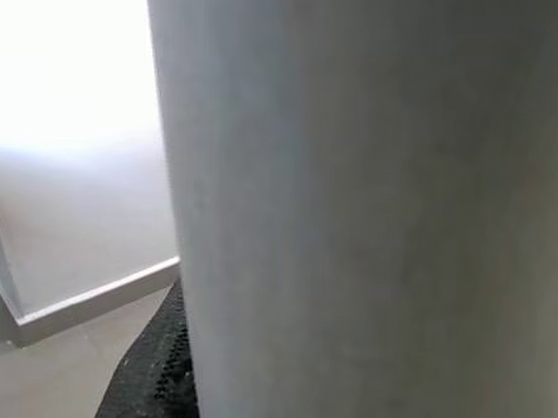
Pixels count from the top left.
### What depth does the camera see the point at (306, 387) at (centimeters)? Number only.
6.2

### In this picture, how far from the camera is the wide pale column near (394, 198) (centimeters)? Number only.
5.3

### Is the point at (127, 395) in excess of 13 centimeters from the lens? True or false?
False

### Using depth, how far is the point at (401, 141) from the wide pale column near (394, 198) (centimeters)? Number only.
0.6

